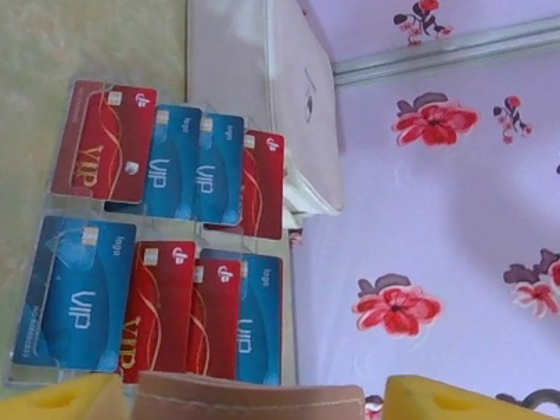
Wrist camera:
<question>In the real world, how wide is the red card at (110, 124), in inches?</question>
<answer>~2.1 in.</answer>
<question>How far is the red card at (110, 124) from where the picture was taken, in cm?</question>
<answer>~35.3 cm.</answer>
